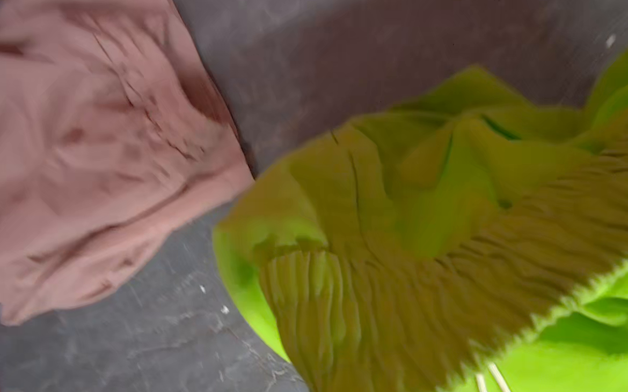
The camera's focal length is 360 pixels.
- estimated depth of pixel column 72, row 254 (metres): 0.340
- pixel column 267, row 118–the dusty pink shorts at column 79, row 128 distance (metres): 0.165
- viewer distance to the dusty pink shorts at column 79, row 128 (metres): 0.333
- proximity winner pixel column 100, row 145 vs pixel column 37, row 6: pixel column 100, row 145
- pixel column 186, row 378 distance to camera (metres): 0.345
